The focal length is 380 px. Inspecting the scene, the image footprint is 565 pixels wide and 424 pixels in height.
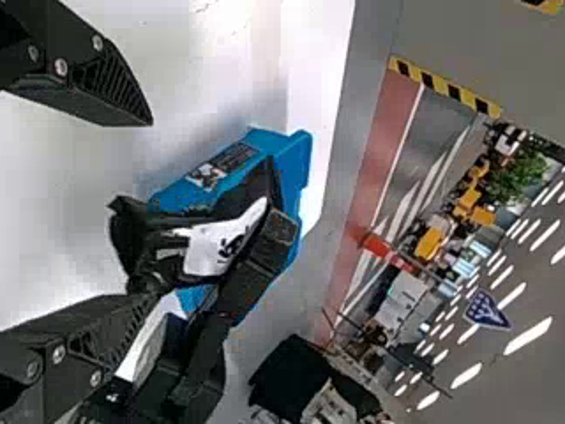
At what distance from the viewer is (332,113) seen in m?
0.668

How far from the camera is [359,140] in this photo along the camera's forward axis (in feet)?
10.043

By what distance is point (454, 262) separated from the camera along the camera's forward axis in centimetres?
885.8

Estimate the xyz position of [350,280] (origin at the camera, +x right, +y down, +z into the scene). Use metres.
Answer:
(1.026, 1.029, 5.781)

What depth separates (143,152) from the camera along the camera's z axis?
1.292 feet

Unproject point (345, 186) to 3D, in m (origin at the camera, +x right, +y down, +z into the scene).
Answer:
(0.561, -0.230, 3.432)

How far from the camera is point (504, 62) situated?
2113 mm

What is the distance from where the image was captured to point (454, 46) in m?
2.253

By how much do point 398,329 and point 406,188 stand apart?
3663 millimetres

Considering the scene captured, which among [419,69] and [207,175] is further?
[419,69]

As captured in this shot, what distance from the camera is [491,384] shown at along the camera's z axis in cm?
525.7

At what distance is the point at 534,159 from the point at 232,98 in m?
10.554

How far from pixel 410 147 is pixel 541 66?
91.94 inches

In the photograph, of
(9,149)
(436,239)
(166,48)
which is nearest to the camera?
(9,149)

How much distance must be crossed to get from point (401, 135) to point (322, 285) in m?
2.068

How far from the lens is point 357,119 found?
2.822 meters

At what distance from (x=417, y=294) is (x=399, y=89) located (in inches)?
213.61

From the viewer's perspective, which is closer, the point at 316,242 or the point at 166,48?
the point at 166,48

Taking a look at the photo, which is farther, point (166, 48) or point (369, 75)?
point (369, 75)

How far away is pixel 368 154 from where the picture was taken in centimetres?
340.0

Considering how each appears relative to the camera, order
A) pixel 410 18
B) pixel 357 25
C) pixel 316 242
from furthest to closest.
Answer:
pixel 316 242, pixel 410 18, pixel 357 25

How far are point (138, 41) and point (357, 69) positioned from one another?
225.5 cm

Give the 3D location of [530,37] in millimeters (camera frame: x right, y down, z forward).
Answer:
(1288, -905, 1965)
